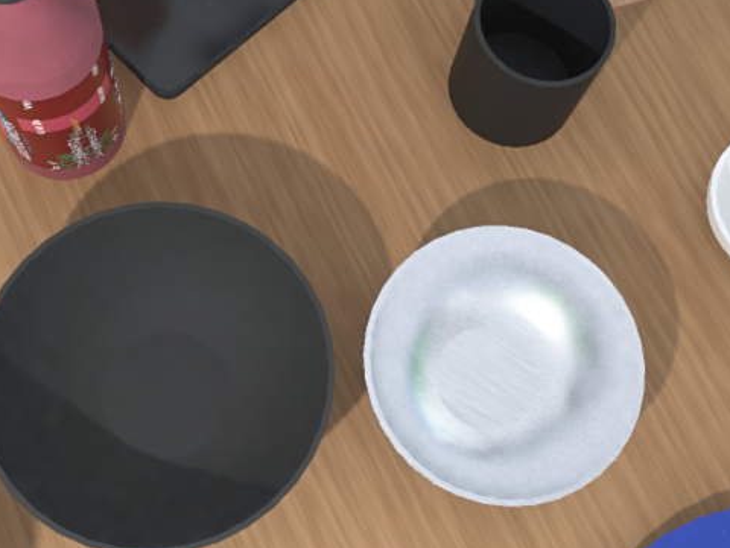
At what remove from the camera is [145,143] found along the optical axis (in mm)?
598

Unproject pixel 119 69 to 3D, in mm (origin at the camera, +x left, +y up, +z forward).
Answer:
(141, 118, 610)

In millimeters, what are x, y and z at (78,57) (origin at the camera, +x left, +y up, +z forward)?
(130, 98, 481)

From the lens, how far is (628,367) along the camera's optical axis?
54.8 centimetres

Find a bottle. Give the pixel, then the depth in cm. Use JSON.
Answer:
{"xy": [38, 55], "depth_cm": 46.9}

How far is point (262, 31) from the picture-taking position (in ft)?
2.053

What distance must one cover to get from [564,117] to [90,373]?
11.59 inches

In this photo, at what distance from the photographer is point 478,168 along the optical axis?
61.4 cm

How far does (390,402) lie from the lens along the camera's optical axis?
1.801 feet

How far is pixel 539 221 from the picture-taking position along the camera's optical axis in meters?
0.609

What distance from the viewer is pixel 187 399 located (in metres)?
0.556

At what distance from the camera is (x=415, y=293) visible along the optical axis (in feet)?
1.857
